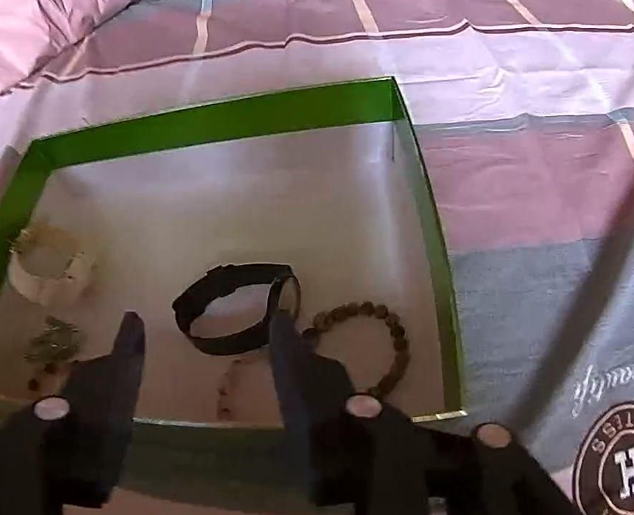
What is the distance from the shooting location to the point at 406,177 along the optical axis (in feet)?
0.884

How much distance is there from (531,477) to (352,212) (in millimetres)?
241

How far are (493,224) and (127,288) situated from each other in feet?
0.819

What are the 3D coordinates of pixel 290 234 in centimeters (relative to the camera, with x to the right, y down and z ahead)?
(-1.7, -1.5, 29.4)

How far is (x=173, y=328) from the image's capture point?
26.3 centimetres

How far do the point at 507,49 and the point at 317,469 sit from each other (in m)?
0.448

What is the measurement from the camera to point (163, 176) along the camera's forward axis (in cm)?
31.8

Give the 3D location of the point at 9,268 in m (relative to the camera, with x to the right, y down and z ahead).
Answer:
(-0.209, 0.012, 0.253)

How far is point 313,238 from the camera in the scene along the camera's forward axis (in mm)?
291

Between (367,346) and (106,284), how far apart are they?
18.2 cm

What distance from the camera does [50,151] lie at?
0.290m

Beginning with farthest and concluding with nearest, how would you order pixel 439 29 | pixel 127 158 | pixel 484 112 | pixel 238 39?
pixel 238 39
pixel 439 29
pixel 484 112
pixel 127 158

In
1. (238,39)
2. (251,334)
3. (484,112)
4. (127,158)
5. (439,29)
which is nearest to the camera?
(251,334)

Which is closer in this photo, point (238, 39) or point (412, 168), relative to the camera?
point (412, 168)

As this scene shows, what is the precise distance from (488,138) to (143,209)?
0.275 metres

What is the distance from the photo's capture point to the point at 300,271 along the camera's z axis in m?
0.278

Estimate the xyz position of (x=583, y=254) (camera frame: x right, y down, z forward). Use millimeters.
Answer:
(180, 3, 257)

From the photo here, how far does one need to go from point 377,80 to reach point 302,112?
5.5 centimetres

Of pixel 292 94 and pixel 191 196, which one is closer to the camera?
pixel 292 94

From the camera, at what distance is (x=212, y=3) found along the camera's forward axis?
20.90 inches

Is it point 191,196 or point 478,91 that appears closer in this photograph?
point 191,196

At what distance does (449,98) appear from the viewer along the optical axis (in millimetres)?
356

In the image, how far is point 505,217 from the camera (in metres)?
0.282
